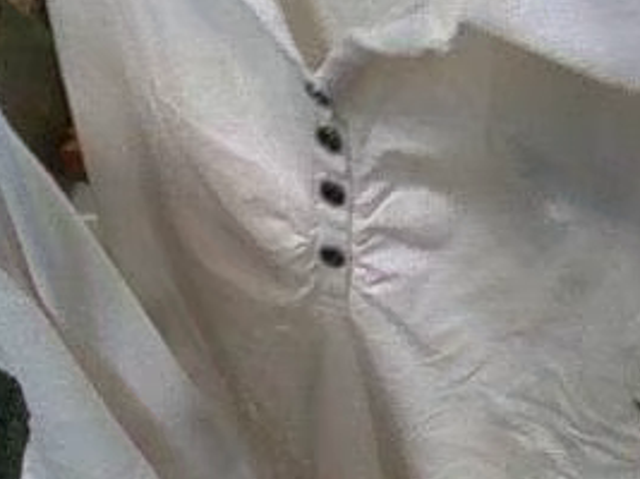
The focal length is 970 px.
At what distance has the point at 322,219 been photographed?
372mm

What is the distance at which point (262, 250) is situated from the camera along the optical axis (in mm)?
405

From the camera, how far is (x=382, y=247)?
1.180 feet

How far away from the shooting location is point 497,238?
32.0 cm

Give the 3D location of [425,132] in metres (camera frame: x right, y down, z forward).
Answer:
(0.031, -0.032, 0.299)

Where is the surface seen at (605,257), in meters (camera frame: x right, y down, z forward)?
(0.083, 0.006, 0.289)

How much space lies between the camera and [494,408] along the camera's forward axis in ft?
1.274

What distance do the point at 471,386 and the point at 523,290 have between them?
0.069 metres

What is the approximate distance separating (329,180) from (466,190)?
0.197 ft

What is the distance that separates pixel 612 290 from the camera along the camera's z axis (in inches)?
11.78

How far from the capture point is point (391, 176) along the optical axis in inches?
12.78

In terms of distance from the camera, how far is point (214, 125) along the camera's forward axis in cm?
37.1

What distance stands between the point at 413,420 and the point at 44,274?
0.215 m

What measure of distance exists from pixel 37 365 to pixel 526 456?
223 mm

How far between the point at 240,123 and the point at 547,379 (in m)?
0.146

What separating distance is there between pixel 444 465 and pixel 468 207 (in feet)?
0.517

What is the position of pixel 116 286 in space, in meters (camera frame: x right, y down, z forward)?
(-0.057, 0.013, 0.267)

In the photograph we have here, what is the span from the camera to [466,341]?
369 mm
